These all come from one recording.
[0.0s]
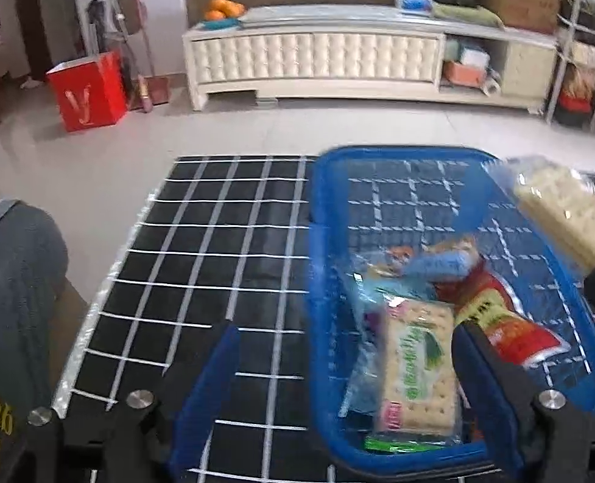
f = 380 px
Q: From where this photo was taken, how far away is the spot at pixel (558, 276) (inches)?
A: 8.2 in
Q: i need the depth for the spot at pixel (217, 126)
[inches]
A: 60.6 in
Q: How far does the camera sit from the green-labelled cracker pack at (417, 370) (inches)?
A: 9.2 in
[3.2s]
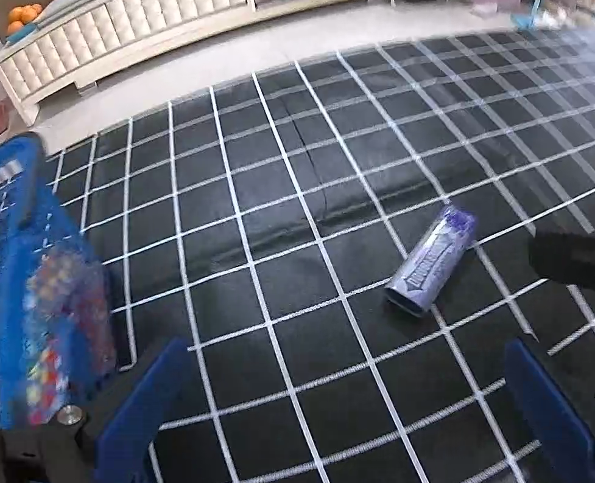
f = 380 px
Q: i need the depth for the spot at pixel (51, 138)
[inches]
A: 47.4 in
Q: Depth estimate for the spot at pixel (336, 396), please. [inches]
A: 8.1 in
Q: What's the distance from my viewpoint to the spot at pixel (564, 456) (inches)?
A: 2.3 in
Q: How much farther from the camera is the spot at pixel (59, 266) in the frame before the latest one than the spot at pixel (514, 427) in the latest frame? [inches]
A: 16.7 in
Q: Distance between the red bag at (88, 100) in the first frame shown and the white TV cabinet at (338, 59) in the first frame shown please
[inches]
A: 48.3 in
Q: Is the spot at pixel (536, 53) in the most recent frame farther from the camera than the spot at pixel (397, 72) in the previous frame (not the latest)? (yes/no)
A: No
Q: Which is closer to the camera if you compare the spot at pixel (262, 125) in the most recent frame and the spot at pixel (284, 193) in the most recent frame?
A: The spot at pixel (284, 193) in the most recent frame
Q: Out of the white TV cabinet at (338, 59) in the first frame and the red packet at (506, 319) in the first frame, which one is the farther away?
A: The white TV cabinet
